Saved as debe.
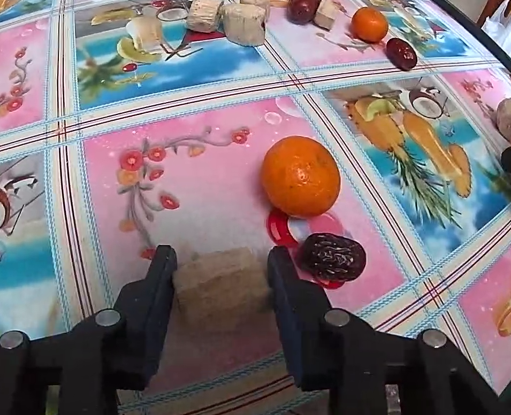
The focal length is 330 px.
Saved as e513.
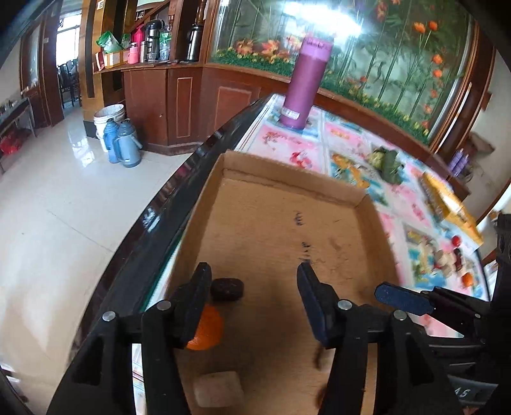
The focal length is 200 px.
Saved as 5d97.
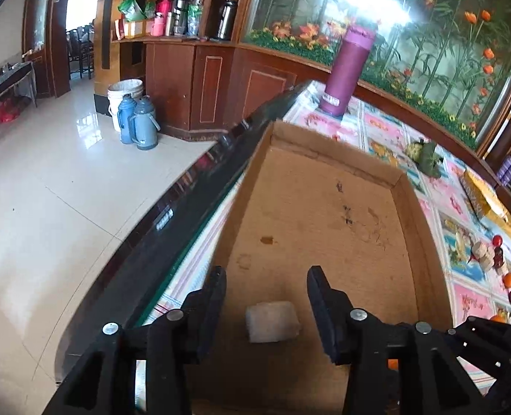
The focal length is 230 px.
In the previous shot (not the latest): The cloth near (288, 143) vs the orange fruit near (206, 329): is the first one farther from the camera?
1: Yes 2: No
1: Yes
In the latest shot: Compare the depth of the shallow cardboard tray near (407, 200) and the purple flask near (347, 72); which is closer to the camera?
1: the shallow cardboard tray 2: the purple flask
1: the shallow cardboard tray
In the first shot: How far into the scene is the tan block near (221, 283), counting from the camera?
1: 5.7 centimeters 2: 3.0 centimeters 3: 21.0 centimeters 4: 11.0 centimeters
4: 11.0 centimeters
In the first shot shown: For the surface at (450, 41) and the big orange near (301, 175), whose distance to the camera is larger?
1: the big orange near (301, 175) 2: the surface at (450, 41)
2: the surface at (450, 41)
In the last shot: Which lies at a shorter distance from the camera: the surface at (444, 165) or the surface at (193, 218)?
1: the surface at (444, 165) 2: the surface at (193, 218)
2: the surface at (193, 218)
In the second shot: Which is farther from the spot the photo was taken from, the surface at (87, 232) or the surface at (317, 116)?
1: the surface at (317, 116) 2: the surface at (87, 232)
2: the surface at (87, 232)
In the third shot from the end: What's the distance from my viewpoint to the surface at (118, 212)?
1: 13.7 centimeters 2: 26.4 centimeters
1: 13.7 centimeters
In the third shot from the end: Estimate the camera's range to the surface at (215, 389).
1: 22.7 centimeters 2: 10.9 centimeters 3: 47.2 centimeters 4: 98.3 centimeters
2: 10.9 centimeters
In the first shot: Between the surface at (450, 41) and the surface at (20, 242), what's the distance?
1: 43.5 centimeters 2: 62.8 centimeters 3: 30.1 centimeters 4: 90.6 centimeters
1: 43.5 centimeters
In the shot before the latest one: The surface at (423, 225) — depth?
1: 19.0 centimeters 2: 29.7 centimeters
2: 29.7 centimeters
